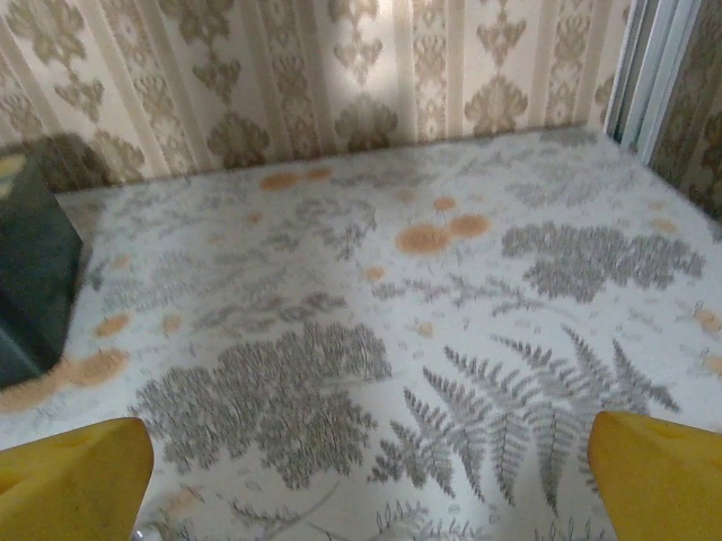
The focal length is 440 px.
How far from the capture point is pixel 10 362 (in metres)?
0.27

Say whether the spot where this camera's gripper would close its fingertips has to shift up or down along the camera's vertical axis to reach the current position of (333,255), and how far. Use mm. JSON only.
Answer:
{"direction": "up", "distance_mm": 47}

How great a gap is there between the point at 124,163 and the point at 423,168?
332 millimetres

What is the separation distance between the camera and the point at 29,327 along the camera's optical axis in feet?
0.88

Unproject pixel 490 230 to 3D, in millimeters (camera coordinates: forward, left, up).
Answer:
(349, -100, 31)

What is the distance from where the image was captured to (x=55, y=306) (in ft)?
1.00

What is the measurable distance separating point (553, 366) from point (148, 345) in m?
0.26

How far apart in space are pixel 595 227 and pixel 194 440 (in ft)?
1.03

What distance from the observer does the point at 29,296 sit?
276mm

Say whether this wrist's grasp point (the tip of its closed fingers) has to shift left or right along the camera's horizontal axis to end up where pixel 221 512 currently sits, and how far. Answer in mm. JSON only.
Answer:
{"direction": "left", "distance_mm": 68}

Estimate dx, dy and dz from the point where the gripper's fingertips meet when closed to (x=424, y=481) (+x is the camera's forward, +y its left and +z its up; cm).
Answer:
(11.1, -2.7, -6.3)

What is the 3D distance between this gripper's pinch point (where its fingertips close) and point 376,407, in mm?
150

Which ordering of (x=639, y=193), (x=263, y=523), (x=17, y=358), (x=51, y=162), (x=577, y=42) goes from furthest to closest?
(x=51, y=162)
(x=577, y=42)
(x=639, y=193)
(x=17, y=358)
(x=263, y=523)

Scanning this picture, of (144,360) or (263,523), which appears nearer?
(263,523)

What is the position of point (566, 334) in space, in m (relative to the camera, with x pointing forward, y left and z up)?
(0.262, -0.121, -0.038)

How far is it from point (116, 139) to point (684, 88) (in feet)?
1.90

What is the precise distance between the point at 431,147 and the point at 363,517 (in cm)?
37.8

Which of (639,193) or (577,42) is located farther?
(577,42)

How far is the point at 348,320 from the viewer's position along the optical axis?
0.952ft

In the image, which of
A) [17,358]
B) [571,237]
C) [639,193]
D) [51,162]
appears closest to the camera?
[17,358]

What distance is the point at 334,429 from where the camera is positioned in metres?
0.23

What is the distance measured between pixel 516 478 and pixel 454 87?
391 mm

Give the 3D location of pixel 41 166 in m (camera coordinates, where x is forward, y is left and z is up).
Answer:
(0.486, 0.361, 0.116)

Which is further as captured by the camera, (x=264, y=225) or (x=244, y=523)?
(x=264, y=225)

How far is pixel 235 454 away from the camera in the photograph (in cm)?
22.5

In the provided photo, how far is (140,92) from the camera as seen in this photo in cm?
44.5

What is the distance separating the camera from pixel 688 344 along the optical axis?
9.66 inches
